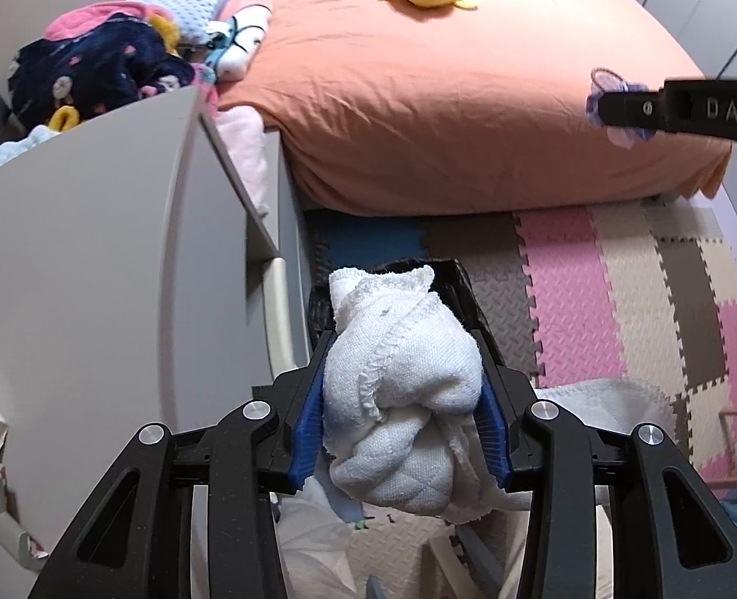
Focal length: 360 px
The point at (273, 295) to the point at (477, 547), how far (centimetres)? 67.6 centimetres
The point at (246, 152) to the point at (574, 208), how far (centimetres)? 101.2 centimetres
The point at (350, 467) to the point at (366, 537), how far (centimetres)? 85.8 centimetres
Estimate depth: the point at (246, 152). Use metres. 0.538 metres
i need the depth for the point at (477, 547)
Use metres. 0.635 metres
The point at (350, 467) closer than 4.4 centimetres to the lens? nope
